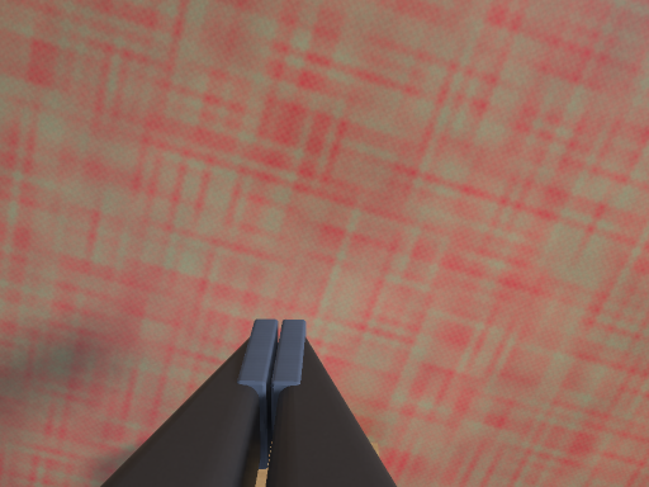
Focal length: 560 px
From where this photo was taken, how far away is the point at (34, 85)? In cm, please. A rough figure will do. Format: JSON
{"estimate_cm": 15}
Would you say the point at (347, 174) or the point at (23, 422) is farther from the camera? Format: JSON
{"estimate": "point at (23, 422)"}
How far off is the point at (166, 127) from whoever took this picture? In cm, please. A rough figure will do. Format: JSON
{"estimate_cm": 16}
Would you say the point at (482, 439) is behind the point at (327, 48), depth-wise, from the camera's view? Format: JSON
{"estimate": true}
